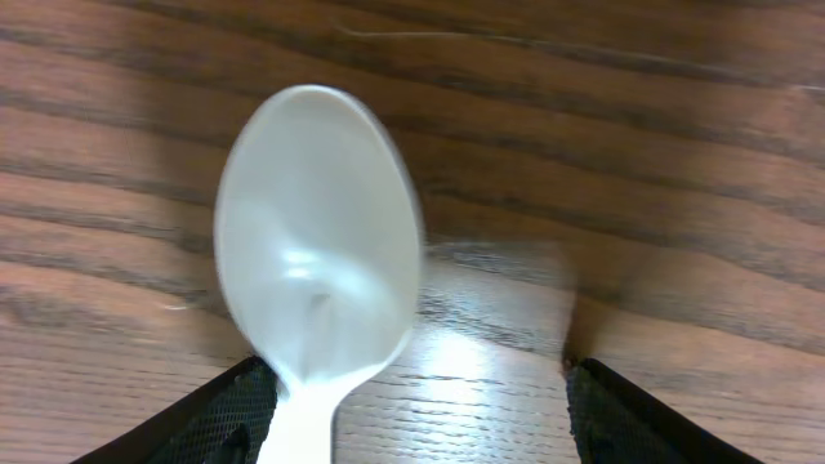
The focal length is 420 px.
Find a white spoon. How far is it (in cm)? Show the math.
Pixel: (319, 237)
Edges: (220, 284), (419, 262)
Span in pixels = sqrt((419 - 220)^2 + (284 - 262)^2) = 200 px
Actual span ≈ 4.1 cm
Depth = focal length * actual span / span in pixels = 420 * 4.1 / 200 = 8.6 cm
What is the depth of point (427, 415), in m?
0.103
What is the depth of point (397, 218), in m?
0.080
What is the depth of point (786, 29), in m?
0.069
